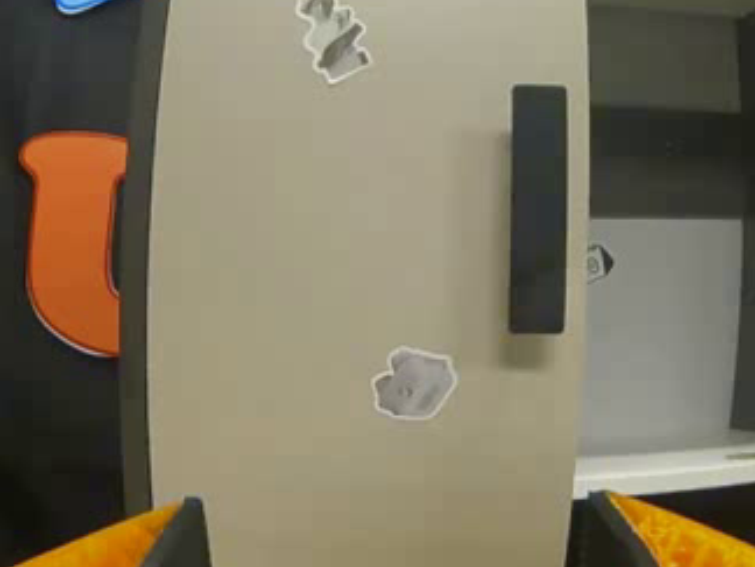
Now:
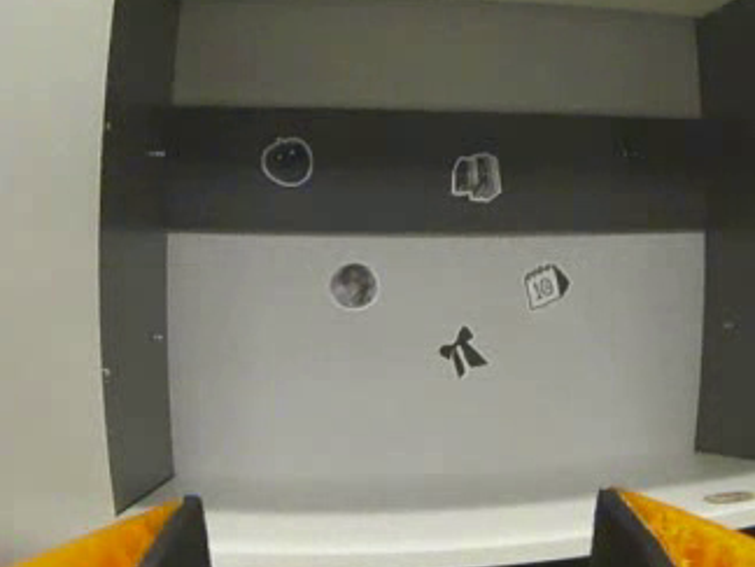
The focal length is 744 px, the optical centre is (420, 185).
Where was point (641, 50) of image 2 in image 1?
[687, 48]
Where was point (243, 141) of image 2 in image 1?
hidden
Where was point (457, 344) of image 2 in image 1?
hidden
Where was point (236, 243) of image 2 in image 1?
hidden
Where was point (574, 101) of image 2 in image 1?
[620, 96]
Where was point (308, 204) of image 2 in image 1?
hidden
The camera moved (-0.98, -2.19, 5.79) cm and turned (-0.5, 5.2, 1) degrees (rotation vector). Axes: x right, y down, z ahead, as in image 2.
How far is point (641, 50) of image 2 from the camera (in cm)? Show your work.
Same point in image 1: (687, 48)
Lens distortion: too large to triangulate
Depth ≈ 66.4 cm
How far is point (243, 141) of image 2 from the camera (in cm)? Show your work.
Same point in image 1: hidden, so can't triangulate
Depth ≈ 62.3 cm
